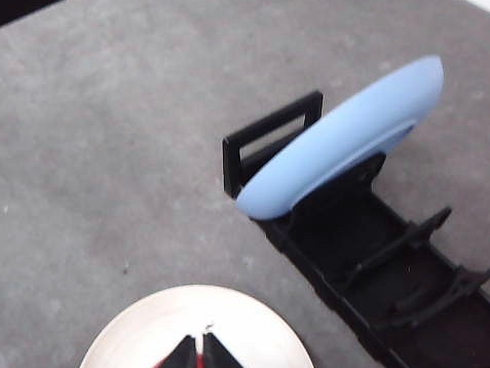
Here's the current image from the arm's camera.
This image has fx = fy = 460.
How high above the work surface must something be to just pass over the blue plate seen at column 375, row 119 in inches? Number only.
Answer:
7.6
